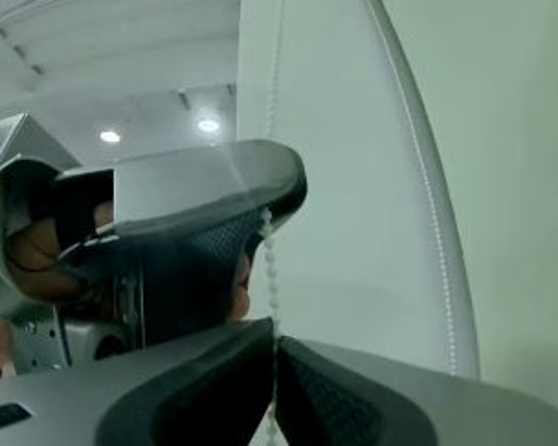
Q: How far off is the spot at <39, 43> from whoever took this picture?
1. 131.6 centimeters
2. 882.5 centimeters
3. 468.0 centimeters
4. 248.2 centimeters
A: 1
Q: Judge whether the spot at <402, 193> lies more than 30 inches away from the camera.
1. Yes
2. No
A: 2
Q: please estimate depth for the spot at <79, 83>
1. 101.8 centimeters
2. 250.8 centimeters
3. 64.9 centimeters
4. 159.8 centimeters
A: 4
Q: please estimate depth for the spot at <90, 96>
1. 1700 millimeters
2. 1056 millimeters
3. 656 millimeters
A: 1
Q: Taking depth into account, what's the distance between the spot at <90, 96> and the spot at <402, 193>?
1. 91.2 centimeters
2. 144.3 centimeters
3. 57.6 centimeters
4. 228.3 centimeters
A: 4
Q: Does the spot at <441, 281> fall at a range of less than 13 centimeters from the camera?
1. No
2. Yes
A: 1
